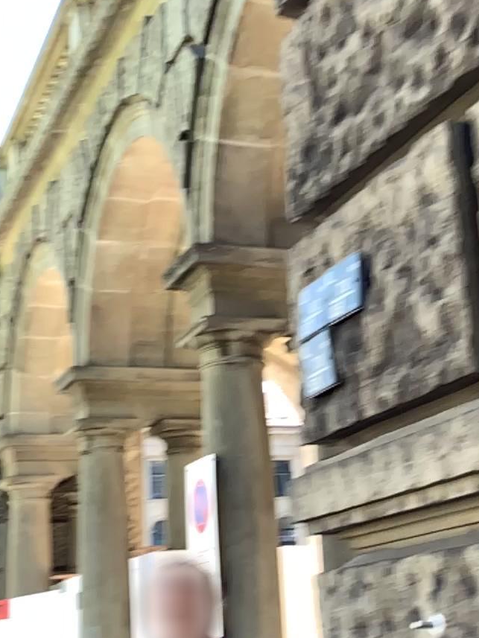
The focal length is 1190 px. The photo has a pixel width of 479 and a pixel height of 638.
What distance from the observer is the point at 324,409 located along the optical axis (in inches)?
93.8

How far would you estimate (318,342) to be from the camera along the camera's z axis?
7.94 feet

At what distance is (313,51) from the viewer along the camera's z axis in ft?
8.35

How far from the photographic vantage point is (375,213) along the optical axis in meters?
2.28

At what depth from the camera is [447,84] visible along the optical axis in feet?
6.73

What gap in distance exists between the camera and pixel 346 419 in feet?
7.51

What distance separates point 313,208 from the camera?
257cm
